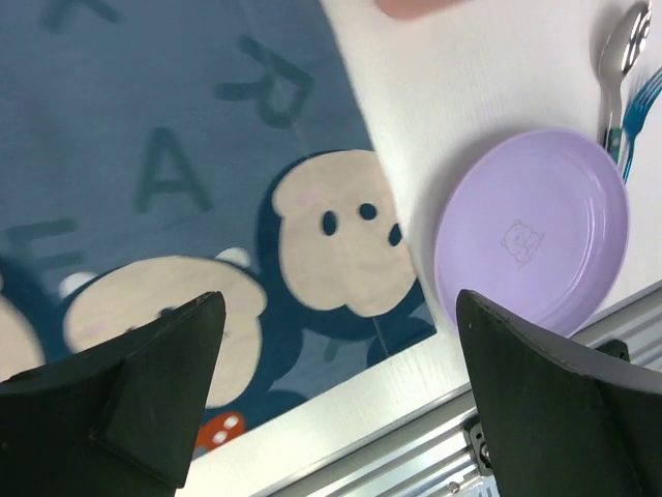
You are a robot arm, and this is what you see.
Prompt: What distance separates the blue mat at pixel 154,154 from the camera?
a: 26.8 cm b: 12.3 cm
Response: a: 26.8 cm

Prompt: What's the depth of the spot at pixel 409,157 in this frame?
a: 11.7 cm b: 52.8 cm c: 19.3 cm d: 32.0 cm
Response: d: 32.0 cm

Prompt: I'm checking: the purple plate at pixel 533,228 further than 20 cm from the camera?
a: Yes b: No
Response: a: Yes

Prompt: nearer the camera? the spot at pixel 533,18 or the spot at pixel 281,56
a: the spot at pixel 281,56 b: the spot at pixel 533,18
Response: a: the spot at pixel 281,56

